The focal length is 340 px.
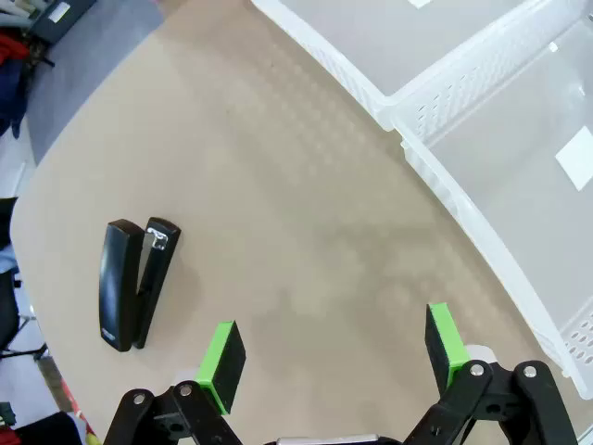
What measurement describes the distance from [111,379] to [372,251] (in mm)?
289

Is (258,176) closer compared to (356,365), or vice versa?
(356,365)

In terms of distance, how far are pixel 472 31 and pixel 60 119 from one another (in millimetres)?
2194

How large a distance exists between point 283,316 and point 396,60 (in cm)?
22.5

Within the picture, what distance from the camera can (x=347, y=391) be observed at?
0.234 metres

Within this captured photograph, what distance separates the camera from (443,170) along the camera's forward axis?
6.45 inches

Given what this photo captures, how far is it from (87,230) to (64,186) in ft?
0.240

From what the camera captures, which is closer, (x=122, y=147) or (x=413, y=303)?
(x=413, y=303)

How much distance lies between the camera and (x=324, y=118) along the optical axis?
0.258 meters

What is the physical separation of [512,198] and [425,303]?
0.338ft

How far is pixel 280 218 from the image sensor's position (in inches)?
10.20

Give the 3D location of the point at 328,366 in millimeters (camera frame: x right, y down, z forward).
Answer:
(23, 105, 239)

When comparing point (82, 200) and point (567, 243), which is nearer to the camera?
point (567, 243)

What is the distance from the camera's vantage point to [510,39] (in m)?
0.170

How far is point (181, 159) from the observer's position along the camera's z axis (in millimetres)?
286

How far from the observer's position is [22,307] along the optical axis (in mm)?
1538

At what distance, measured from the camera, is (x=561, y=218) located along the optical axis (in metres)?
0.203

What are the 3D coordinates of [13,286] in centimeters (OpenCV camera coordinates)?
(-129.9, 26.5, 112.4)

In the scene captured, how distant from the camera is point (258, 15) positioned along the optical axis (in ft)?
0.928

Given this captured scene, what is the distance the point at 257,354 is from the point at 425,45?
0.951 feet

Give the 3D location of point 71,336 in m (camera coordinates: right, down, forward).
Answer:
(-0.255, 0.122, 0.306)
